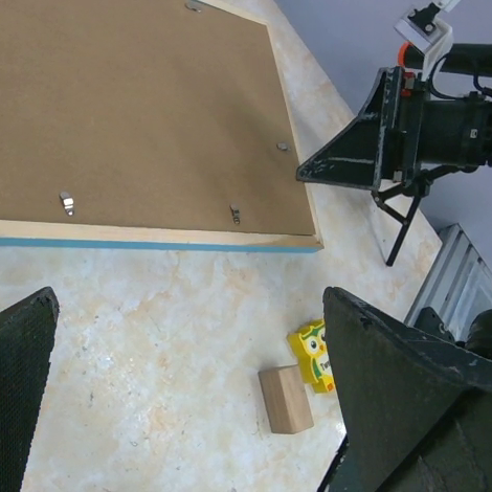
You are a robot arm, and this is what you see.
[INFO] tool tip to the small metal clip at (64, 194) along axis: 7.9 in
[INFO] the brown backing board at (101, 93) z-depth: 17.6 in
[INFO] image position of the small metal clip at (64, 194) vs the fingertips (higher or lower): higher
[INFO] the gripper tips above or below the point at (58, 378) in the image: above
